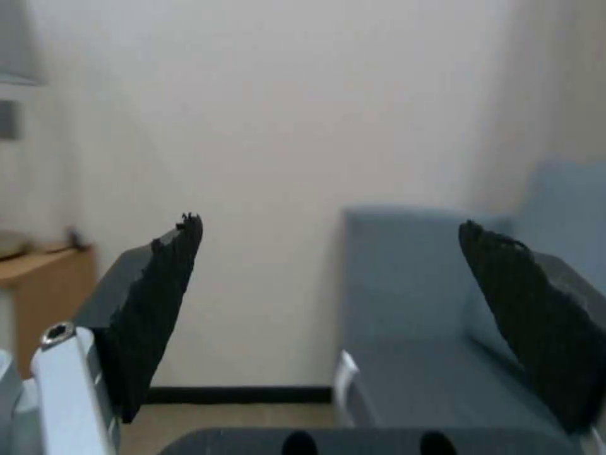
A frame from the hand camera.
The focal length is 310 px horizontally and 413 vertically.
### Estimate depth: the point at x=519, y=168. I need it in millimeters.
1136 mm

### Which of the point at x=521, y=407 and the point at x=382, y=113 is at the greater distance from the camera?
The point at x=382, y=113

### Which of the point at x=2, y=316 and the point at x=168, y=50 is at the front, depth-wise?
The point at x=2, y=316

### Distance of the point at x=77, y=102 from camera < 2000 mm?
Yes

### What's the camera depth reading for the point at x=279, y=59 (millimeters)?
1031 mm

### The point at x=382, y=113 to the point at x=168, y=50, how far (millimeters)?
736 mm

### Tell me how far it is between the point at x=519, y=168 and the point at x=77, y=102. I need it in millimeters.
1554 mm

